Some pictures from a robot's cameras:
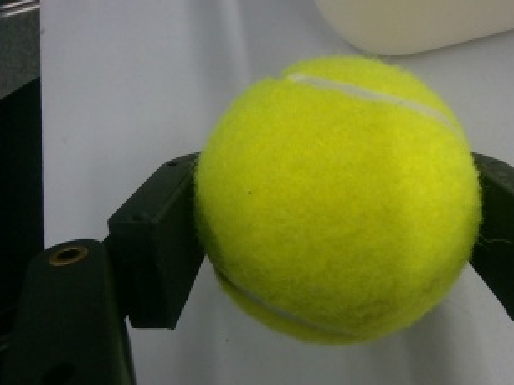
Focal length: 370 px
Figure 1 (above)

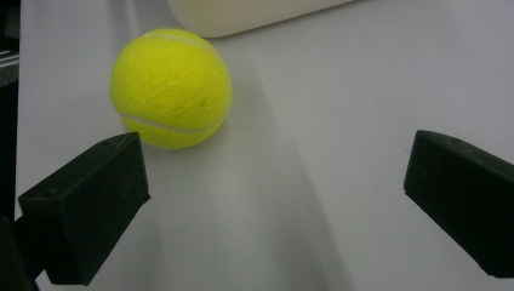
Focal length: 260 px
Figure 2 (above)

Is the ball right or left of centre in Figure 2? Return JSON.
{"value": "left"}
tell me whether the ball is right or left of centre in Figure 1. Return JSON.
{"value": "right"}
